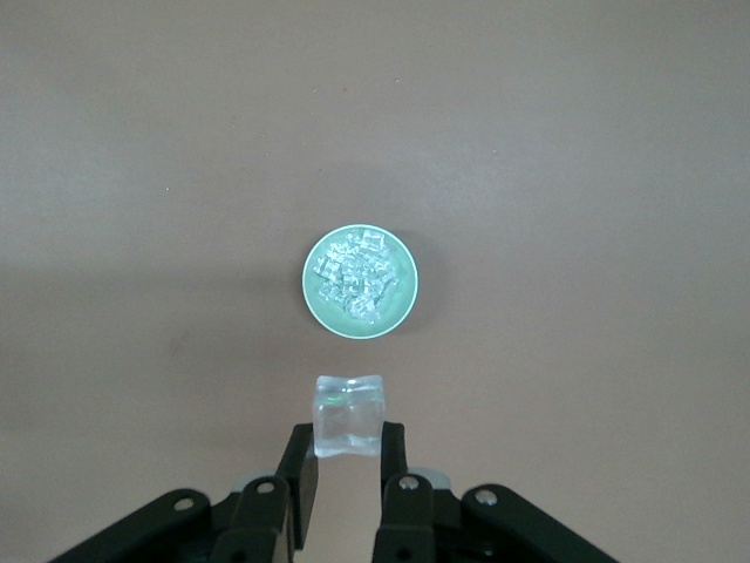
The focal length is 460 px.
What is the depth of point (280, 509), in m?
0.108
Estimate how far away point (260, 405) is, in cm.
60.8
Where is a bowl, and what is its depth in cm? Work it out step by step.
Position in the image: (400, 298)
Edges: (302, 281), (417, 281)
Span in pixels = 417 - 302 = 115 px
Physical span: about 13.6 cm
Depth = focal length * physical span / span in pixels = 460 * 13.6 / 115 = 54.4 cm
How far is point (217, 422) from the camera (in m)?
0.612
